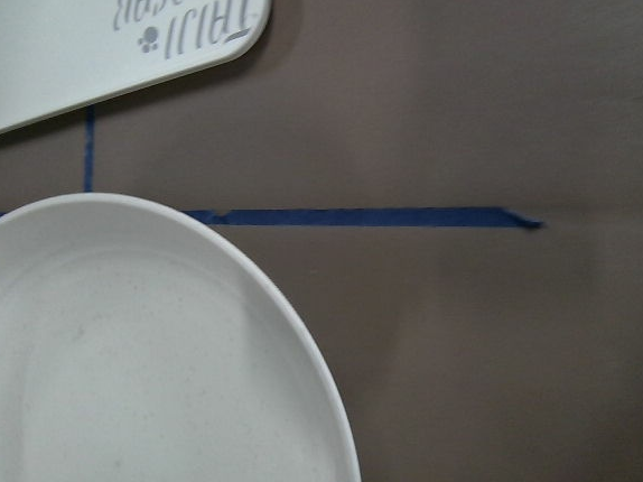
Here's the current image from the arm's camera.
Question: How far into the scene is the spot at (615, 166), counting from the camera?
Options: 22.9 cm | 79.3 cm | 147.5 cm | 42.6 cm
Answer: 22.9 cm

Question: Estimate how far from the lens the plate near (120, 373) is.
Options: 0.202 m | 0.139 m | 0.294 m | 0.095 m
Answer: 0.202 m

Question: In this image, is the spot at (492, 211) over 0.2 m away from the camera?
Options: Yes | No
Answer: Yes

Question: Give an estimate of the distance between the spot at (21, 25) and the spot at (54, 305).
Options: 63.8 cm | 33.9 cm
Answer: 33.9 cm

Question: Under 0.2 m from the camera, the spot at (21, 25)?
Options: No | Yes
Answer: No

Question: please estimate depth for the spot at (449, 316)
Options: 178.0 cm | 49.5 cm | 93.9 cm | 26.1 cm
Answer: 26.1 cm

